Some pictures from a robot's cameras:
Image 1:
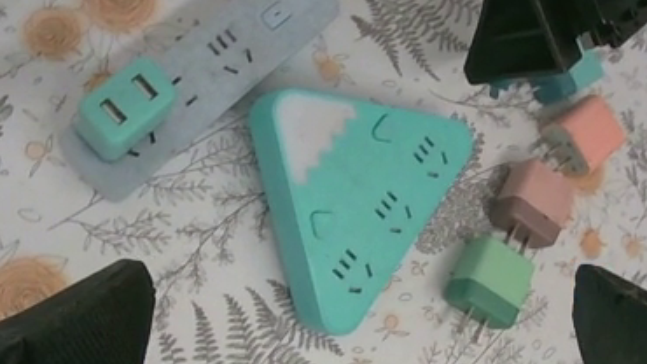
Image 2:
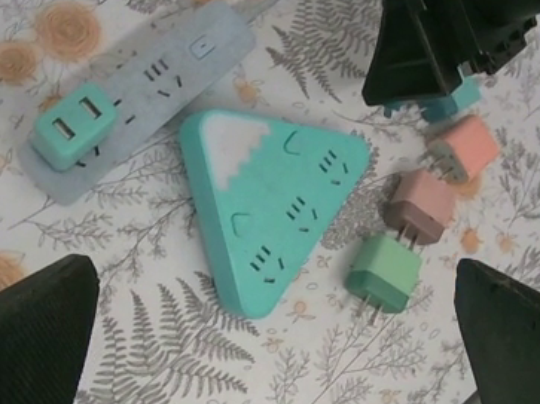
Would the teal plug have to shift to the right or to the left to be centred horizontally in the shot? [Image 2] right
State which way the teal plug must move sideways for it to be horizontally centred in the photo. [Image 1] right
